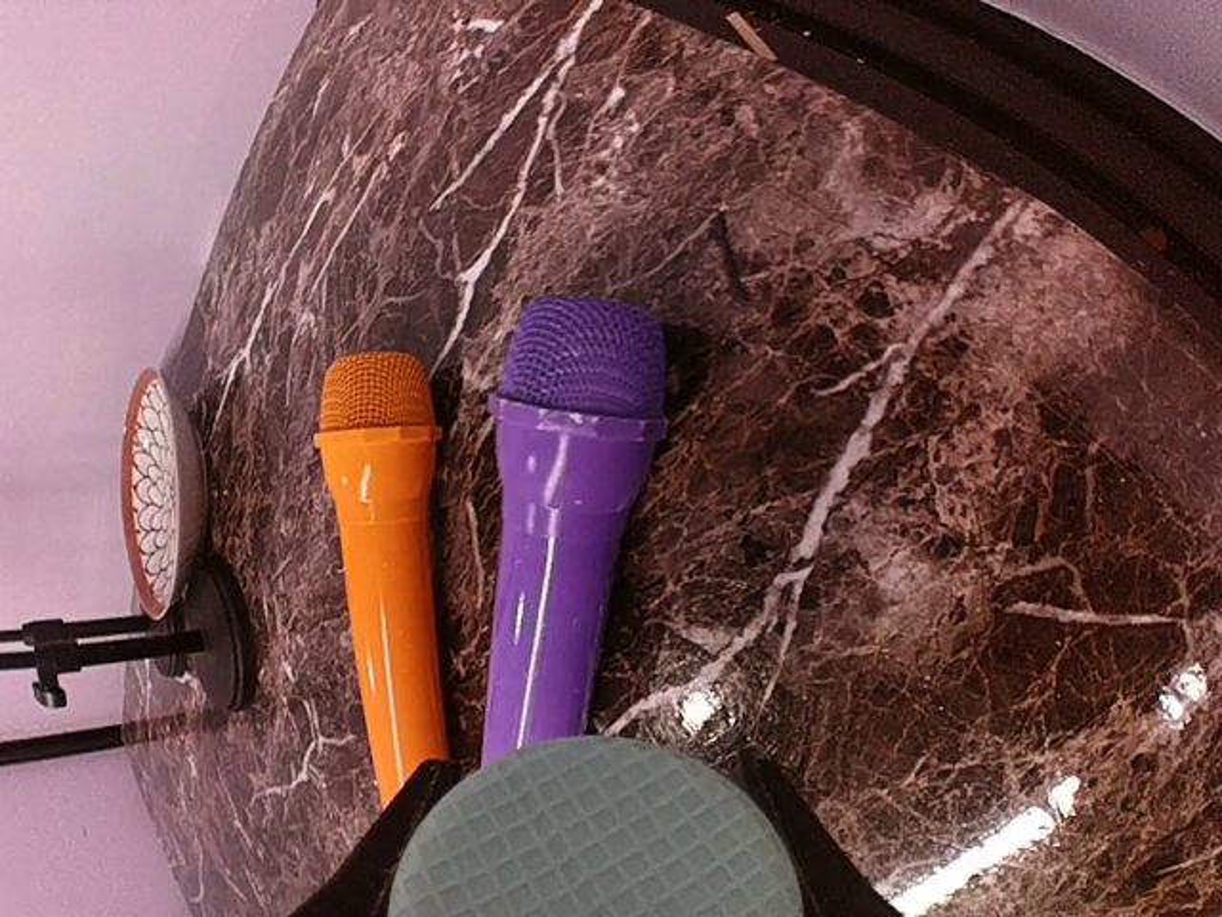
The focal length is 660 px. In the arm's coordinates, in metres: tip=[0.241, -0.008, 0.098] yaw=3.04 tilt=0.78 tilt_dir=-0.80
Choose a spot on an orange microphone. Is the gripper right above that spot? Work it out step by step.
Orange microphone: pixel (379, 434)
Going straight down, the gripper lands at: (802, 657)
Gap right in the image: about -0.137 m
Gap up in the image: about 0.065 m
Image right, in the arm's axes = (cos(yaw), sin(yaw)) = (cos(3.04), sin(3.04)) = (-0.995, 0.101)
Image up, in the arm's axes = (-sin(yaw), cos(yaw)) = (-0.101, -0.995)
Move = gap right * image right + gap up * image up = -0.137 * (-0.995, 0.101) + 0.065 * (-0.101, -0.995) = (0.130, -0.079) m
Target = tip + move = (0.241, -0.008) + (0.130, -0.079) = (0.371, -0.087) m
Distance to move = sqrt(0.130^2 + (-0.079)^2) = 0.152 m
Lined up (within 0.02 m)? 0.152 >= 0.02, so no
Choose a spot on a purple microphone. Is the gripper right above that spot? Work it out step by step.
Purple microphone: pixel (579, 400)
Going straight down, the gripper lands at: (802, 657)
Gap right in the image: about -0.042 m
Gap up in the image: about 0.069 m
Image right, in the arm's axes = (cos(yaw), sin(yaw)) = (cos(3.04), sin(3.04)) = (-0.995, 0.101)
Image up, in the arm's axes = (-sin(yaw), cos(yaw)) = (-0.101, -0.995)
Move = gap right * image right + gap up * image up = -0.042 * (-0.995, 0.101) + 0.069 * (-0.101, -0.995) = (0.035, -0.073) m
Target = tip + move = (0.241, -0.008) + (0.035, -0.073) = (0.276, -0.081) m
Distance to move = sqrt(0.035^2 + (-0.073)^2) = 0.081 m
Lined up (within 0.02 m)? 0.081 >= 0.02, so no
